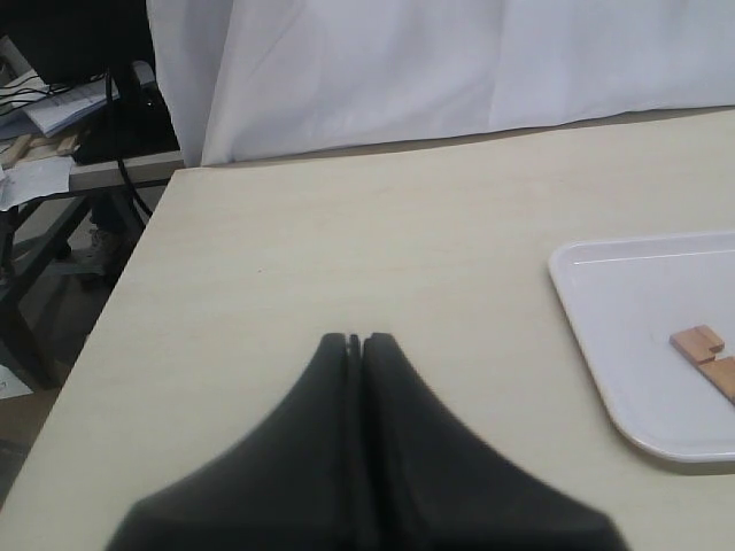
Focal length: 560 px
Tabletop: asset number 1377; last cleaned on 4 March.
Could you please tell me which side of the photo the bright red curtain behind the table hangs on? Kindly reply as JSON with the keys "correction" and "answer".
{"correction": "The curtain is white, not bright red.", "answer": "It hangs across the top of the photo, from left of centre to the right edge."}
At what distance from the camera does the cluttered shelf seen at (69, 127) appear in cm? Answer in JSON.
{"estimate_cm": 85.8}
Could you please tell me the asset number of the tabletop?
The tabletop's asset number is 1377.
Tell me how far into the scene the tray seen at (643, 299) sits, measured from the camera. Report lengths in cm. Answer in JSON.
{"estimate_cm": 38.9}
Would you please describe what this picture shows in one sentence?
A dark gripper reaches over a pale tabletop with a white tray holding brownish pieces at the right, a white cloth hanging behind, and a cluttered surface with papers and cables at the upper left.
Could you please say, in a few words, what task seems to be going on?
Possibly handling the tray's brown pieces.
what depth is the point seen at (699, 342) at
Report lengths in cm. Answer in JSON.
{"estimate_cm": 34.4}
